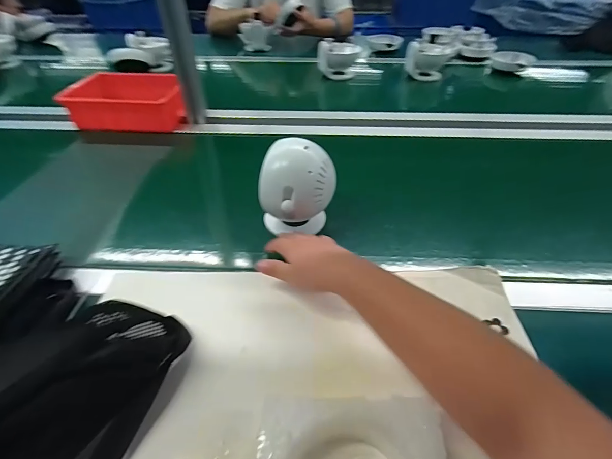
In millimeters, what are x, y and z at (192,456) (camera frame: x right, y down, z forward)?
(-96, 194, 285)

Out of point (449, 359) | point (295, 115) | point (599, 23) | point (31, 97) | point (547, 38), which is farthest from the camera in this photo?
point (547, 38)

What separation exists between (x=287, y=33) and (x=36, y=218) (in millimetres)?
1021

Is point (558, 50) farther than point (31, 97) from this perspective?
Yes

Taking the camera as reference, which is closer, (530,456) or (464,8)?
(530,456)

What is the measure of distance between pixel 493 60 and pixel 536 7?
521mm

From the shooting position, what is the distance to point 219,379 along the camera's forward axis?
13.36 inches

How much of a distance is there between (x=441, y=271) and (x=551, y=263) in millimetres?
156

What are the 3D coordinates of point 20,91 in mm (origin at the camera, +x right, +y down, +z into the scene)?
(-929, -449, 1090)

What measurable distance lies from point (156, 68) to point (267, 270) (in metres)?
0.93

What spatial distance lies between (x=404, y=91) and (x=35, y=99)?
4.049 feet

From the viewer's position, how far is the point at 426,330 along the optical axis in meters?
0.29

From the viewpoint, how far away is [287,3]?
1139 millimetres

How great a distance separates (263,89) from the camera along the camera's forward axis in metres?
1.56

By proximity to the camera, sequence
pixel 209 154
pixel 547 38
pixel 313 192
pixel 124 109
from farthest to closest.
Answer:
pixel 547 38
pixel 209 154
pixel 124 109
pixel 313 192

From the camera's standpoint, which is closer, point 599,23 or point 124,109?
point 124,109

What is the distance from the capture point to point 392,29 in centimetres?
236.0

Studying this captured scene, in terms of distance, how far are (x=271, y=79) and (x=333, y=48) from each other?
0.56 m

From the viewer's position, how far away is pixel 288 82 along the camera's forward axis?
134.5 centimetres

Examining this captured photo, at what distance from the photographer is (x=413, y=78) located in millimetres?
1046

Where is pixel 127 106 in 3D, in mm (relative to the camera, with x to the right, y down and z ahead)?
(-382, -262, 716)

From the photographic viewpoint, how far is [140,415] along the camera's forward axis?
0.30 meters

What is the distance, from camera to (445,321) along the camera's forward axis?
0.936ft
